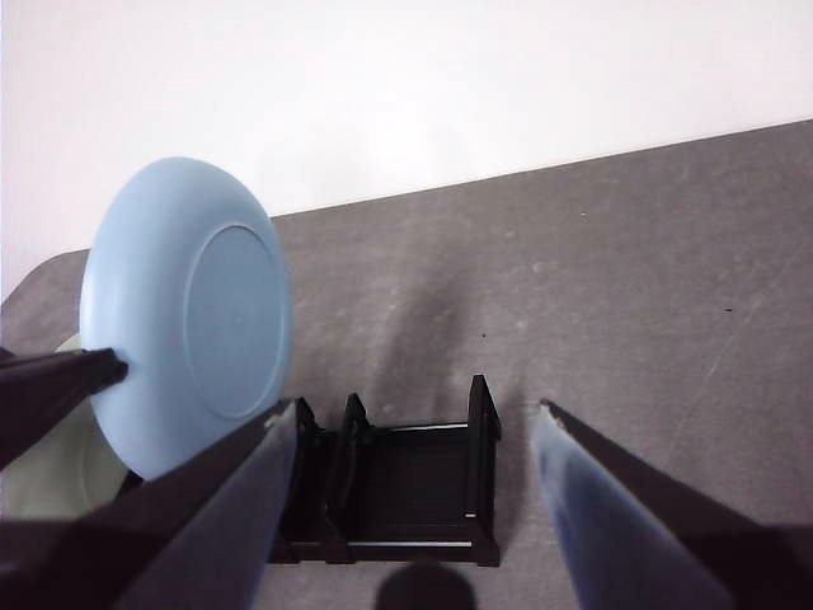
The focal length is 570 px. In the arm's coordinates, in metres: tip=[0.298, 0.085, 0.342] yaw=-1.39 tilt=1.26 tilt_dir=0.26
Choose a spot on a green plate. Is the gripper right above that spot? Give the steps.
Green plate: at (50, 463)
Going straight down, the gripper lands: below the image
Error right in the image ≈ -0.305 m
Error up in the image ≈ 0.153 m
Image right, in the arm's axes = (cos(yaw), sin(yaw)) = (cos(-1.39), sin(-1.39)) = (0.180, -0.984)
Image up, in the arm's axes = (-sin(yaw), cos(yaw)) = (0.984, 0.180)
Move = error right × image right + error up × image up = -0.305 × (0.180, -0.984) + 0.153 × (0.984, 0.180) = (0.096, 0.328) m
Goal = tip + move = (0.298, 0.085) + (0.096, 0.328) = (0.394, 0.413) m
Distance to move = √(0.096² + 0.328²) = 0.342 m
Lined up (within 0.02 m)? 0.342 ≥ 0.02, so no
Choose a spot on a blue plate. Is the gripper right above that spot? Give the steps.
Blue plate: at (183, 310)
Going straight down, the gripper lands: below the image
Error right in the image ≈ -0.142 m
Error up in the image ≈ 0.147 m
Image right, in the arm's axes = (cos(yaw), sin(yaw)) = (cos(-1.39), sin(-1.39)) = (0.180, -0.984)
Image up, in the arm's axes = (-sin(yaw), cos(yaw)) = (0.984, 0.180)
Move = error right × image right + error up × image up = -0.142 × (0.180, -0.984) + 0.147 × (0.984, 0.180) = (0.119, 0.166) m
Goal = tip + move = (0.298, 0.085) + (0.119, 0.166) = (0.417, 0.251) m
Distance to move = √(0.119² + 0.166²) = 0.204 m
Lined up (within 0.02 m)? 0.204 ≥ 0.02, so no
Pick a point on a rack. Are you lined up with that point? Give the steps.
Rack: at (421, 477)
Going straight down, the gripper lands: below the image
Error right in the image ≈ -0.073 m
Error up in the image ≈ 0.197 m
Image right, in the arm's axes = (cos(yaw), sin(yaw)) = (cos(-1.39), sin(-1.39)) = (0.180, -0.984)
Image up, in the arm's axes = (-sin(yaw), cos(yaw)) = (0.984, 0.180)
Move = error right × image right + error up × image up = -0.073 × (0.180, -0.984) + 0.197 × (0.984, 0.180) = (0.181, 0.107) m
Goal = tip + move = (0.298, 0.085) + (0.181, 0.107) = (0.479, 0.192) m
Distance to move = √(0.181² + 0.107²) = 0.210 m
Lined up (within 0.02 m)? 0.210 ≥ 0.02, so no
